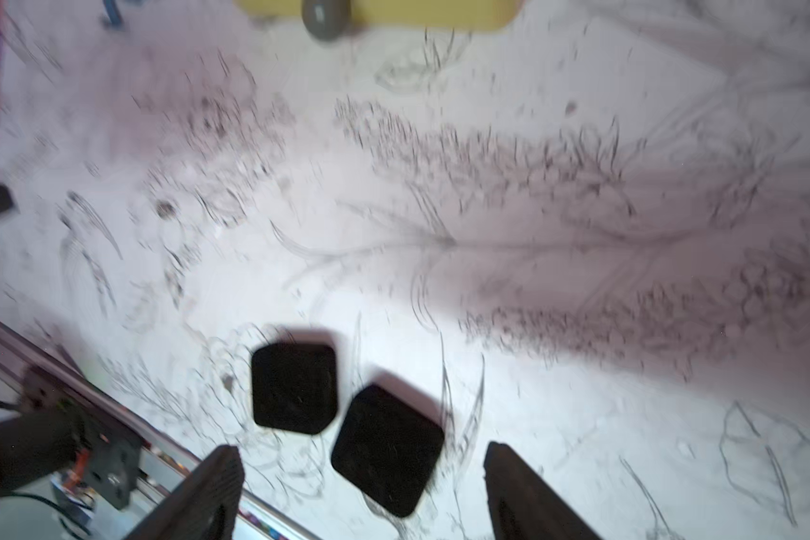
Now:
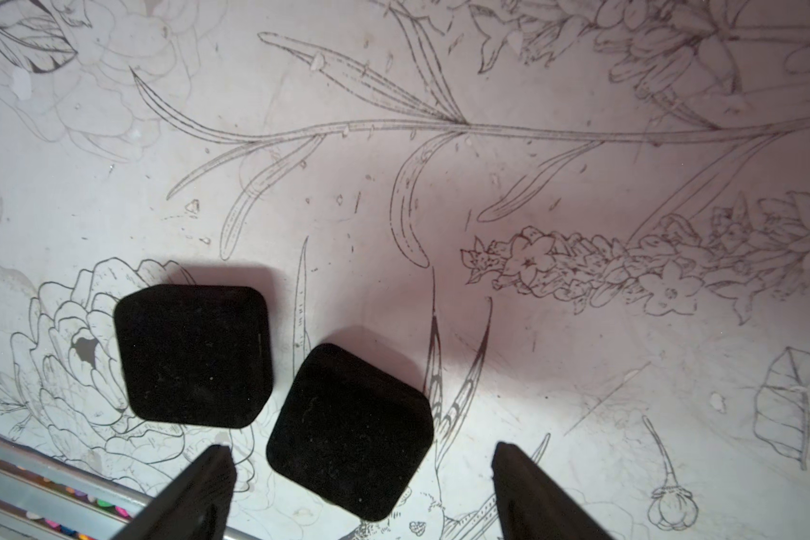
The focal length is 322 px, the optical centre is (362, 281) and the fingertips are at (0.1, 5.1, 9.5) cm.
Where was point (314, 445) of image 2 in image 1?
[359, 450]
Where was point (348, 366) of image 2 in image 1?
[384, 398]
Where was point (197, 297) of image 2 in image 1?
[295, 348]
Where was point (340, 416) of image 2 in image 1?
[376, 430]
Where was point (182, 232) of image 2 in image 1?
[289, 310]
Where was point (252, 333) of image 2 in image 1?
[325, 372]
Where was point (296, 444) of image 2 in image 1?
[348, 448]
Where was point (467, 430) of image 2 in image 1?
[476, 459]
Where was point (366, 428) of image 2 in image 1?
[393, 441]
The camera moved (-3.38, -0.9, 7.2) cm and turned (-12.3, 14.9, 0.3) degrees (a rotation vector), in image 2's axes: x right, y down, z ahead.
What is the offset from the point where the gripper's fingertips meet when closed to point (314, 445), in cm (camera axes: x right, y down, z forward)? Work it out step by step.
Match in image 1: (359, 450)
Lens distortion: small
Corrected for the turn = (359, 450) rotated by (12.3, -14.9, -0.3) degrees = (277, 374)
Disparity in y = 374 - 445 = -71 px
Pixels from centre = 374 - 281 = 93 px
Depth = (focal length * move down - pixels from centre * move ahead) / disparity = (322 * (-0.9) - 93 * 7.2) / (-71) = (-289.8 - 669.6) / (-71) = -959.4 / (-71) = 13.5 cm
Right of the camera: about -2.0 cm
Down from the camera: about 6.4 cm
Offset = (right, down, depth) - fingertips = (-2.0, 6.4, 13.5) - (0.1, 5.1, 9.5) = (-2.1, 1.3, 4.0) cm
Between the fingers? no
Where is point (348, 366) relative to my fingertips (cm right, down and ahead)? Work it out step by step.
Match in image 1: (384, 398)
Lens distortion: small
Corrected for the turn = (384, 398) rotated by (12.3, -14.9, -0.3) degrees = (301, 325)
Disparity in x = 301 - 348 = -47 px
Pixels from centre = 301 - 362 = -61 px
Depth = (focal length * move right - pixels from centre * move ahead) / disparity = (322 * (-3.38) - (-61) * 7.2) / (-47) = (-1088.36 - (-439.2)) / (-47) = -649.16 / (-47) = 13.8 cm
Right of the camera: about -0.6 cm
Down from the camera: about 3.4 cm
Offset = (right, down, depth) - fingertips = (-0.6, 3.4, 13.8) - (0.1, 5.1, 9.5) = (-0.7, -1.7, 4.3) cm
Between the fingers? no
